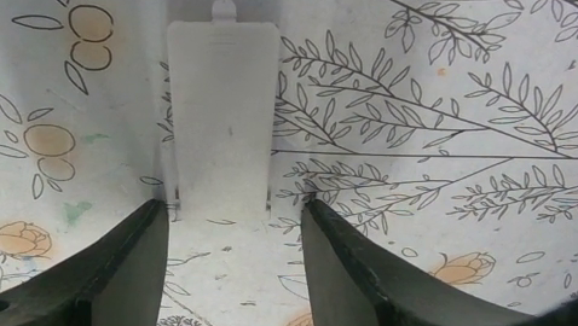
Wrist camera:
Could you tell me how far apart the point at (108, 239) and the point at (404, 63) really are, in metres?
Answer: approx. 0.076 m
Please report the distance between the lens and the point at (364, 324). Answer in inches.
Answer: approx. 3.2 in
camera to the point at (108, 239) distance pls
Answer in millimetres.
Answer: approx. 108 mm
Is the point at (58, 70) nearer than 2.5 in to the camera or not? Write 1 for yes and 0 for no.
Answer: 0
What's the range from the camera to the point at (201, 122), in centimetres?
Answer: approx. 12.7 cm
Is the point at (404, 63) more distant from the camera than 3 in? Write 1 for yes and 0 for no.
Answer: 1
